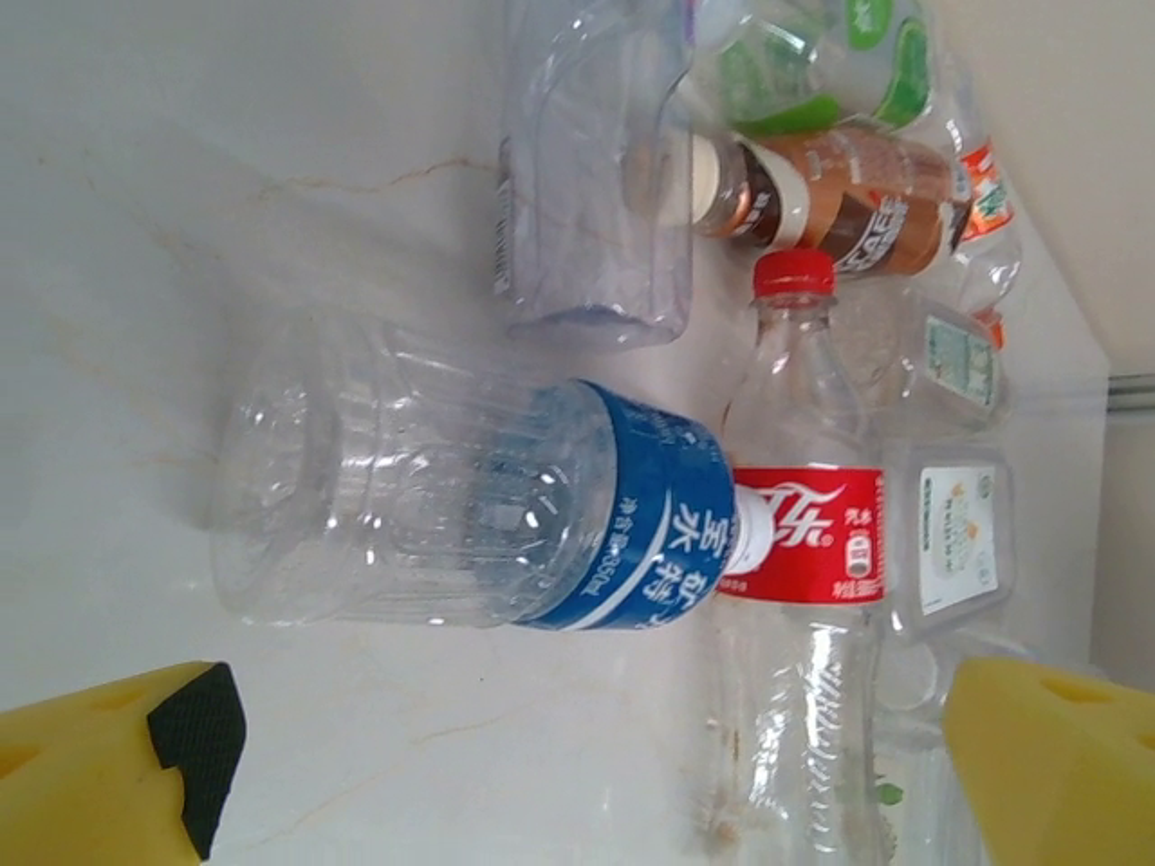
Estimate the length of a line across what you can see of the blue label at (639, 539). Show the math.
Real size ≈ 5.6 cm
Edge pixels: (616, 627), (673, 416)
Size in pixels = √((673 - 616)² + (627 - 416)²) = 219 px
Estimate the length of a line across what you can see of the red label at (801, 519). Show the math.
Real size ≈ 4.4 cm
Edge pixels: (801, 468), (801, 601)
Size in pixels = 601 - 468 = 133 px
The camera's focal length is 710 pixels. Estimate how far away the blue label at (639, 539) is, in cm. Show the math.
Distance = focal length · real size / size in pixels = 710 · 5.6 / 219 = 18.2 cm
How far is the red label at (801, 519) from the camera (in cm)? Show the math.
Distance = focal length · real size / size in pixels = 710 · 4.4 / 133 = 23.5 cm
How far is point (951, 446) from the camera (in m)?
0.32
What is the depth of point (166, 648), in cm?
15.5
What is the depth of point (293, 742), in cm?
17.2
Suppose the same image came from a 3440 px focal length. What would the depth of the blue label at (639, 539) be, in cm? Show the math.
Distance = focal length · real size / size in pixels = 3440 · 5.6 / 219 = 88.0 cm
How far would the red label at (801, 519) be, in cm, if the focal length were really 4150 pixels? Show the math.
Distance = focal length · real size / size in pixels = 4150 · 4.4 / 133 = 137.3 cm
